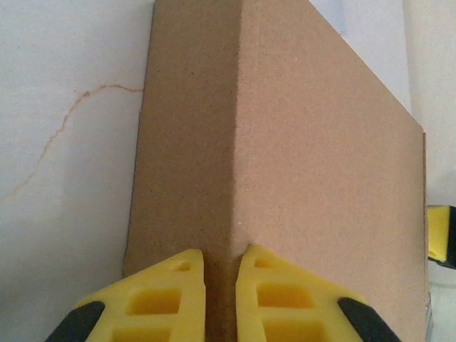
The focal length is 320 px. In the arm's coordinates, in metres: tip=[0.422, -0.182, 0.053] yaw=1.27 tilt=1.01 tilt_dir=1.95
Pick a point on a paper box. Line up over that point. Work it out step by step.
Paper box: pixel (278, 141)
Where the gripper would land: (137, 249)
Error right in the image ≈ 0.019 m
Error up in the image ≈ 0.038 m
Image right, in the arm's axes = (cos(yaw), sin(yaw)) = (cos(1.27), sin(1.27)) = (0.296, 0.955)
Image up, in the arm's axes = (-sin(yaw), cos(yaw)) = (-0.955, 0.296)
Move = error right · image right + error up · image up = 0.019 · (0.296, 0.955) + 0.038 · (-0.955, 0.296) = (-0.031, 0.029) m
New position = tip + move = (0.422, -0.182) + (-0.031, 0.029) = (0.391, -0.153) m
Distance to move = √((-0.031)² + 0.029²) = 0.042 m
Lined up before moving (within 0.02 m)? 0.042 ≥ 0.02, so no
